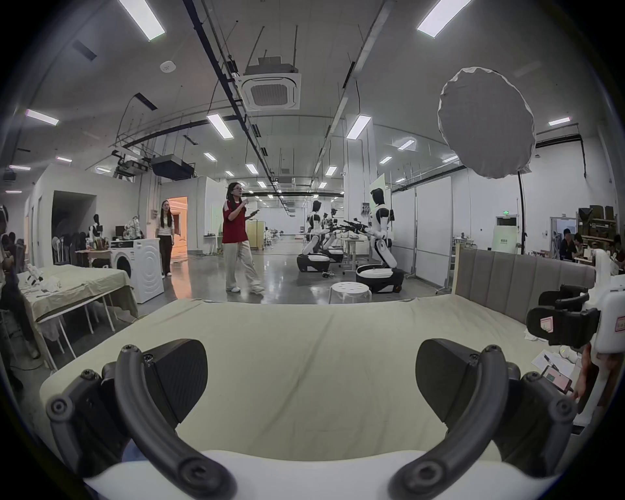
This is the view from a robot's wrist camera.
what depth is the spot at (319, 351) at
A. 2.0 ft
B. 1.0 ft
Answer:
A
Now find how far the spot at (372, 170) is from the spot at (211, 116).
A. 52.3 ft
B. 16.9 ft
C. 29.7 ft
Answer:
B
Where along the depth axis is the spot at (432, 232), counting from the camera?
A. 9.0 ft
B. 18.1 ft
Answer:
A
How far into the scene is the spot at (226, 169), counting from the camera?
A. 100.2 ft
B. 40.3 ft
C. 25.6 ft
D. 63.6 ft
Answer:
C
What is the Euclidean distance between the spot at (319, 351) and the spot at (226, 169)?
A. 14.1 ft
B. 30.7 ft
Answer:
B
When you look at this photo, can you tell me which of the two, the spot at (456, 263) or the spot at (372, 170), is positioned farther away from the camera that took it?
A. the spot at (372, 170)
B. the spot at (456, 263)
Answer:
A
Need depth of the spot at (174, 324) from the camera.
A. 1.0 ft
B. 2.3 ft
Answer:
B
